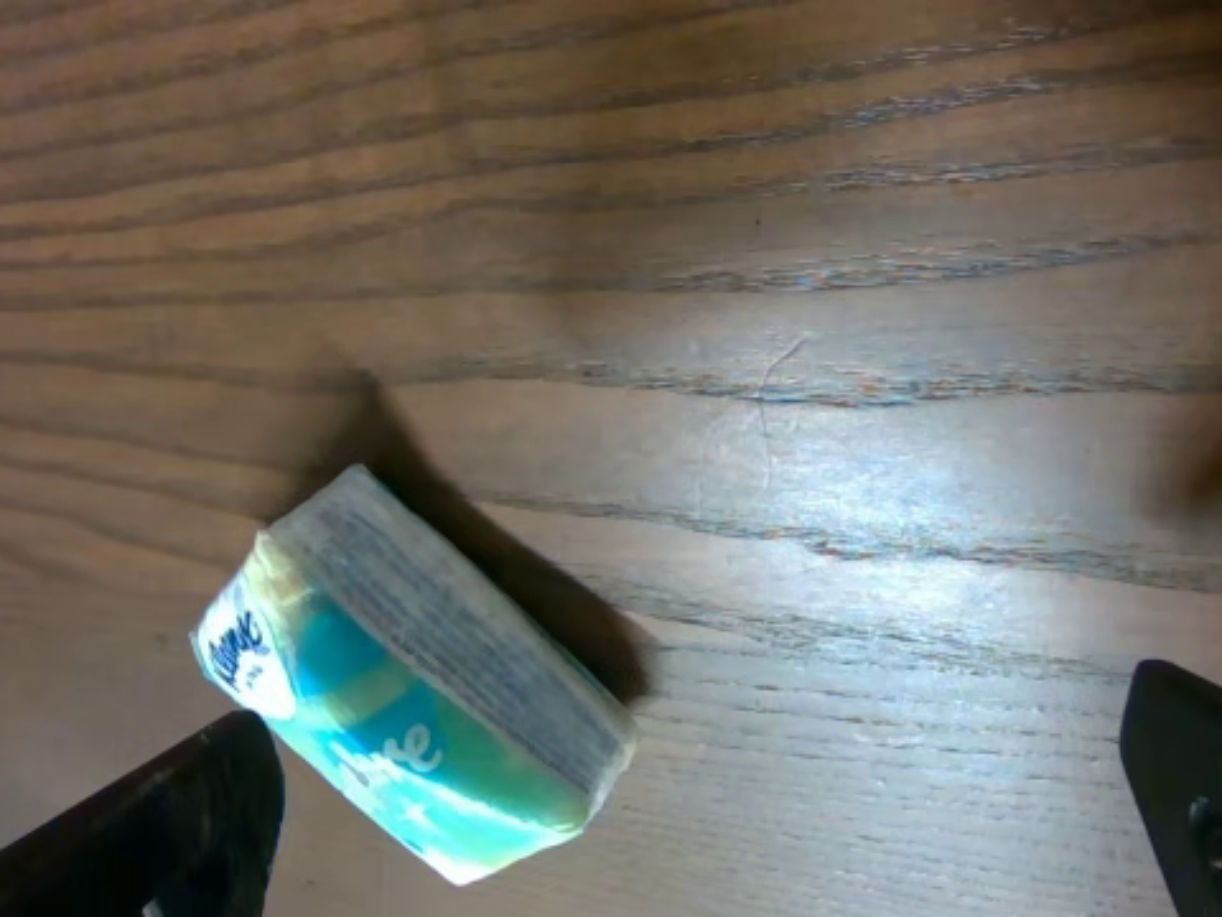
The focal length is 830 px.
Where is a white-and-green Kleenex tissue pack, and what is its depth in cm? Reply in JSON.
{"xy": [362, 638], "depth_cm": 13.5}
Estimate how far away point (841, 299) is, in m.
0.11
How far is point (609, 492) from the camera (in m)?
0.14
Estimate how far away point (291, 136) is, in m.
0.12
